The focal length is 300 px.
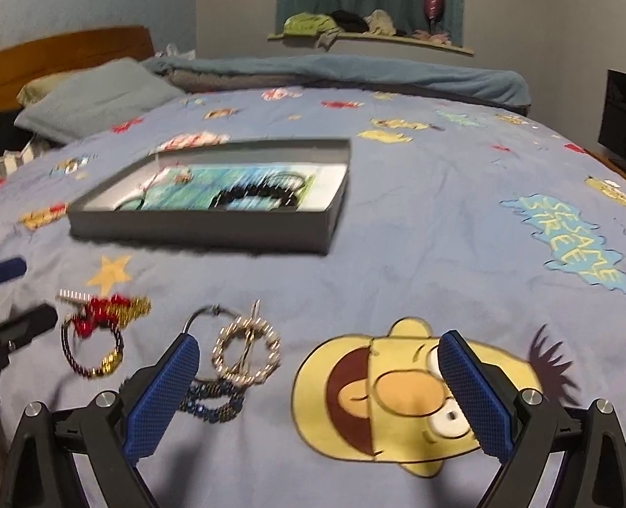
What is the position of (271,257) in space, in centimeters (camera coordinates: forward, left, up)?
(20.8, 2.9, -0.3)

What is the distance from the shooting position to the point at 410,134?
501mm

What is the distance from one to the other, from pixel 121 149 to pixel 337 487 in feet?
2.289

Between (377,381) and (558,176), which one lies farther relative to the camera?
(558,176)

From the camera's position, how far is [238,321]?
167 millimetres

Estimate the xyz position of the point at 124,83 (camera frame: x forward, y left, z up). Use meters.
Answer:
(0.900, 0.785, 0.707)

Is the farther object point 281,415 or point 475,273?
point 475,273

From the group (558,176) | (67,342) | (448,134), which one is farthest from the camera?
(448,134)

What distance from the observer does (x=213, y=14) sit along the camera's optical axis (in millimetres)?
1815

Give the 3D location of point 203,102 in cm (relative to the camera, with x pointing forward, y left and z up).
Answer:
(91.5, 39.4, 54.2)

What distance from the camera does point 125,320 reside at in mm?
177

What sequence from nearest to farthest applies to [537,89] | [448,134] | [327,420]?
[327,420]
[448,134]
[537,89]

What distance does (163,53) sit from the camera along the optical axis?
63.07 inches

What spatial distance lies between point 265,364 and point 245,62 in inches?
54.99

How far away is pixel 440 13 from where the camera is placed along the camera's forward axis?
1.843 m

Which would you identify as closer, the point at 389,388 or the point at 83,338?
the point at 389,388

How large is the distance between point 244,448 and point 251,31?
2.667m

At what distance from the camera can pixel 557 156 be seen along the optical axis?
0.459 metres

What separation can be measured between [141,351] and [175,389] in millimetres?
100

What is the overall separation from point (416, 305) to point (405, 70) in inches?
47.59

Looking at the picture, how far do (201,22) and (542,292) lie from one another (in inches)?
113.50

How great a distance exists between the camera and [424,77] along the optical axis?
1.000 metres

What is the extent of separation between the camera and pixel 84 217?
238 millimetres
